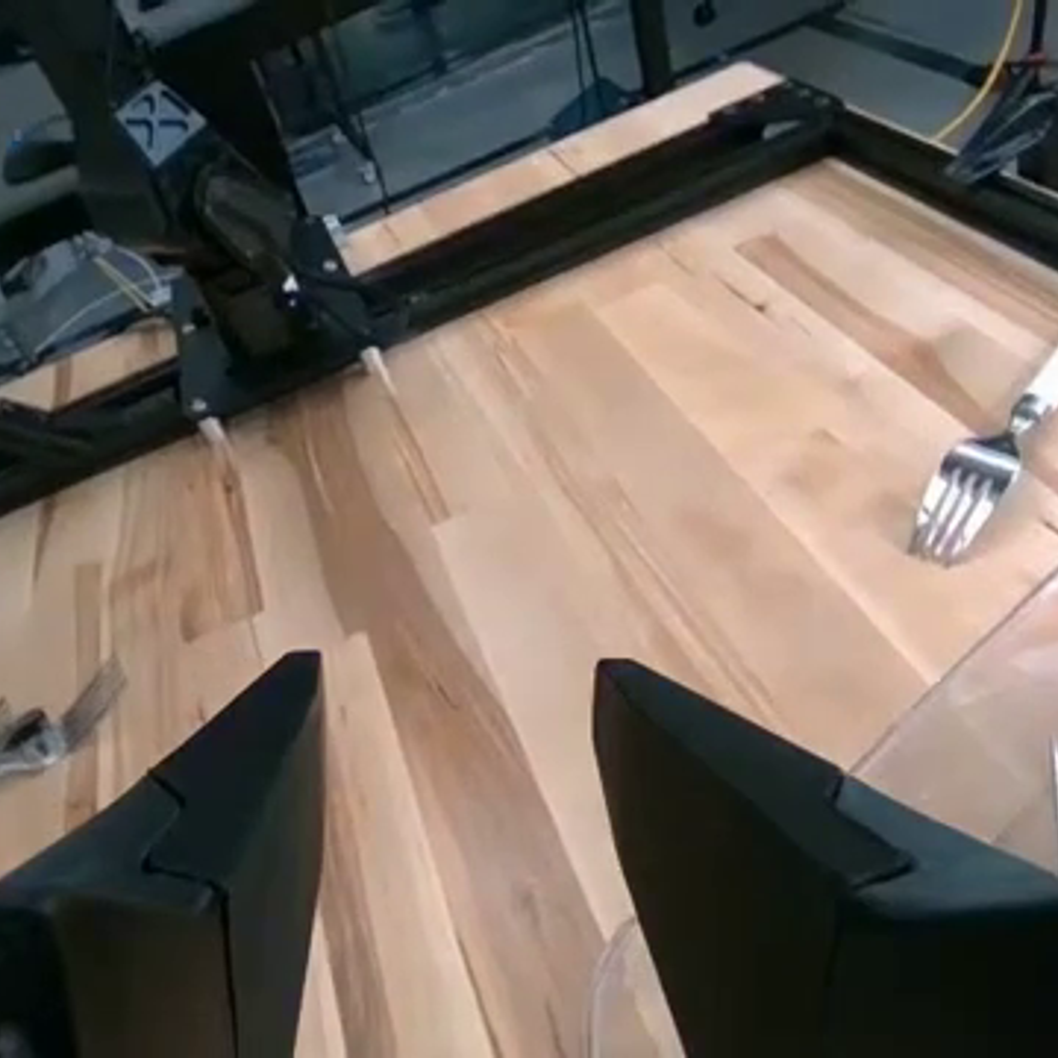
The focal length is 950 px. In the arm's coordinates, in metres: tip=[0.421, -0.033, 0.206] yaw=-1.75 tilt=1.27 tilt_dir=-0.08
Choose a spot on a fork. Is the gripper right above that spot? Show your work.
Fork: pixel (980, 468)
Going straight down, the gripper lands: below the picture
Offset right in the picture ≈ 0.161 m
Offset up in the picture ≈ 0.223 m
Picture right, in the arm's axes = (cos(yaw), sin(yaw)) = (cos(-1.75), sin(-1.75)) = (-0.178, -0.984)
Picture up, in the arm's axes = (-sin(yaw), cos(yaw)) = (0.984, -0.178)
Move = offset right × picture right + offset up × picture up = 0.161 × (-0.178, -0.984) + 0.223 × (0.984, -0.178) = (0.191, -0.198) m
Target = tip + move = (0.421, -0.033) + (0.191, -0.198) = (0.612, -0.231) m
Distance to move = √(0.191² + (-0.198)²) = 0.275 m
Lined up (within 0.02 m)? 0.275 ≥ 0.02, so no
